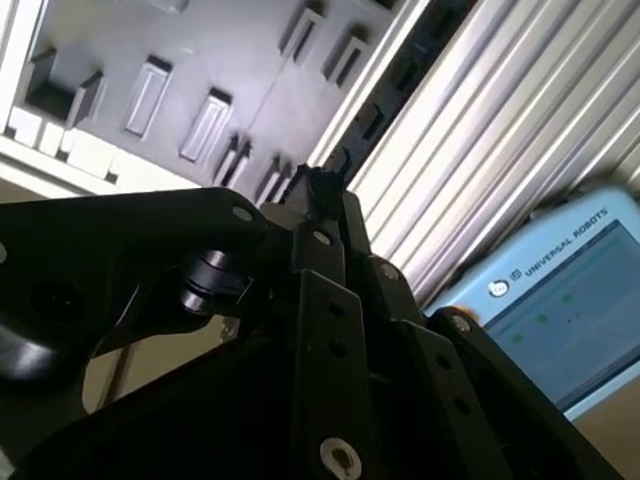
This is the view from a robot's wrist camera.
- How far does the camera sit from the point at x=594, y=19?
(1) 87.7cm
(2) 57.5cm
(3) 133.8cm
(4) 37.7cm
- (4) 37.7cm
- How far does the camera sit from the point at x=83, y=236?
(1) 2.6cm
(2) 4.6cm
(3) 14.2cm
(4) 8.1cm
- (4) 8.1cm
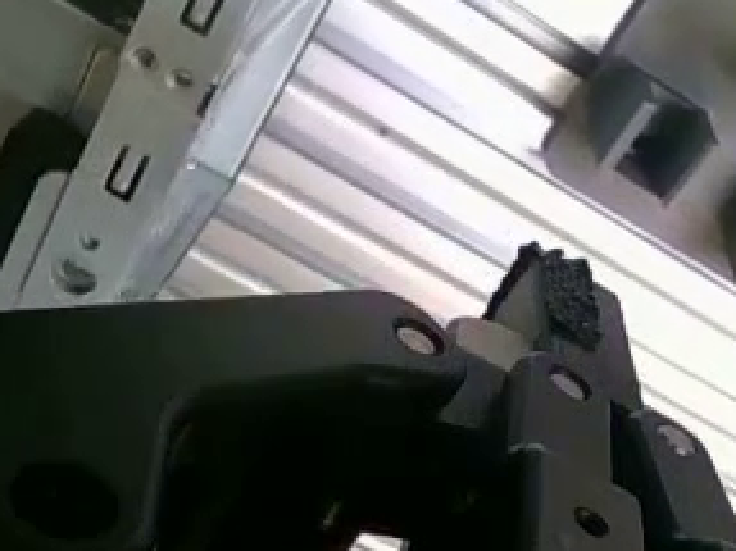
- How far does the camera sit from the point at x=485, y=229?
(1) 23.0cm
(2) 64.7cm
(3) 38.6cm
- (3) 38.6cm
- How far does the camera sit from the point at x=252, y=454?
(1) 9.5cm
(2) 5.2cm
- (1) 9.5cm
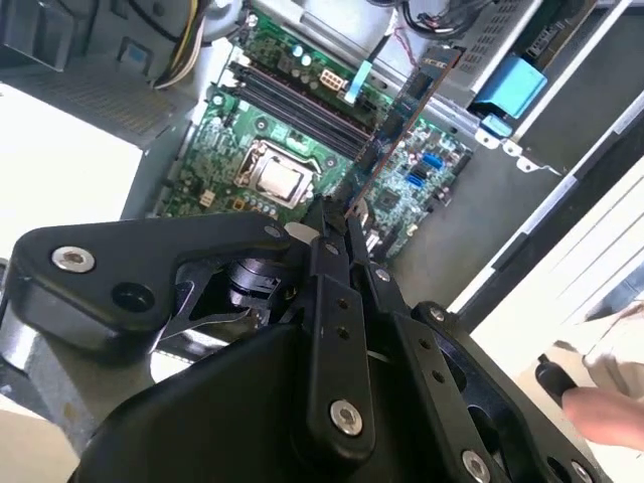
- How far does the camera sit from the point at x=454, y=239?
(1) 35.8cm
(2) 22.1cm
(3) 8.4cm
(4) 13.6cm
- (1) 35.8cm
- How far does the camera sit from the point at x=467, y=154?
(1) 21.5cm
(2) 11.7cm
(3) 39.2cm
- (3) 39.2cm
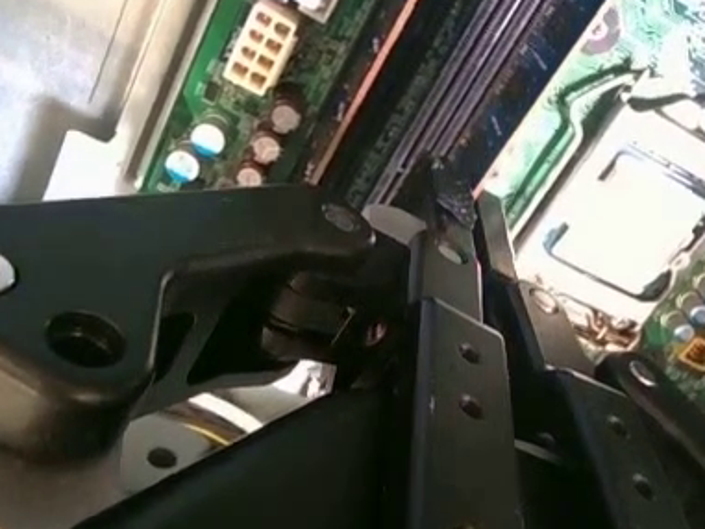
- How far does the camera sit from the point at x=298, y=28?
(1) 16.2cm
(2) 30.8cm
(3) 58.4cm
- (1) 16.2cm
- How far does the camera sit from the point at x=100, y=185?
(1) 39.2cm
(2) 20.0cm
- (2) 20.0cm
